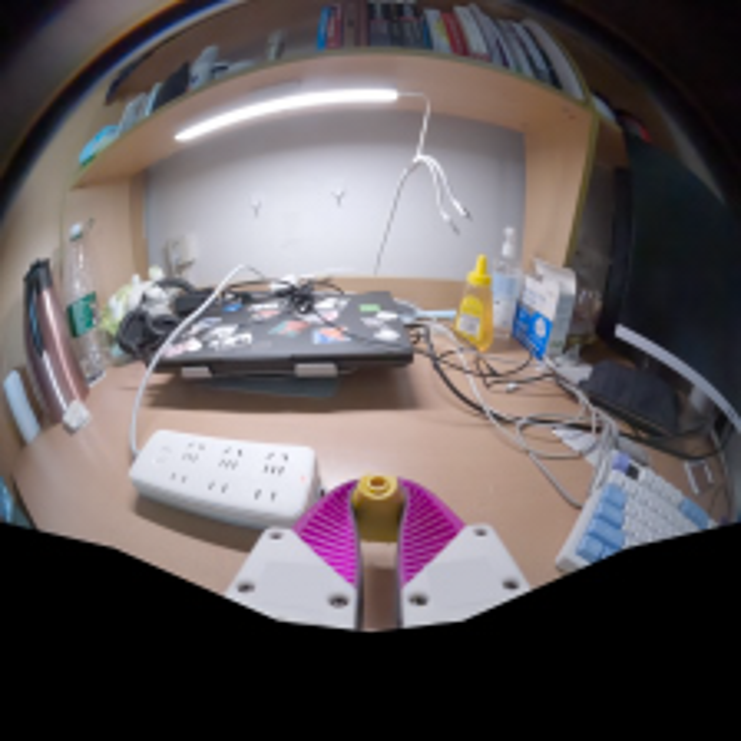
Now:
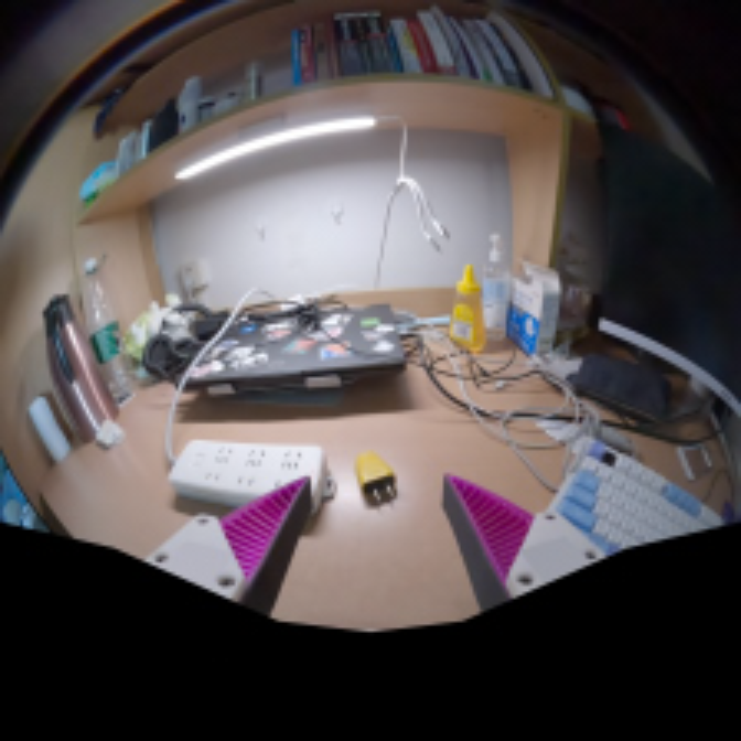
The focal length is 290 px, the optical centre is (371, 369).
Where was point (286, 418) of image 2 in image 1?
[269, 410]
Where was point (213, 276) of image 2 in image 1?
[200, 252]
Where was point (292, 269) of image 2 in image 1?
[285, 250]
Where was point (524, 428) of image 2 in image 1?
[540, 435]
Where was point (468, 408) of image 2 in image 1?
[482, 410]
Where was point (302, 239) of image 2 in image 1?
[299, 219]
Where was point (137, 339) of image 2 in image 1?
[114, 313]
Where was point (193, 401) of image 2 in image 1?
[165, 384]
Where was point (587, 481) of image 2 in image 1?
[614, 496]
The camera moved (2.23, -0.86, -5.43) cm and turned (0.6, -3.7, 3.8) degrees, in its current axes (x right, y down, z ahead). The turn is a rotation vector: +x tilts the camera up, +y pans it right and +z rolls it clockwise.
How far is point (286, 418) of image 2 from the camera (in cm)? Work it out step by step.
In image 1: (269, 410)
Lens distortion: small
Corrected for the turn = (269, 410) rotated by (-0.6, 3.7, -3.8) degrees = (292, 418)
Disparity in x = 292 - 286 = 6 px, too small to triangulate
Depth ≈ 37.9 cm
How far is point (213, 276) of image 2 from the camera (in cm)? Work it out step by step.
In image 1: (200, 252)
Lens distortion: too large to triangulate
Depth ≈ 76.1 cm
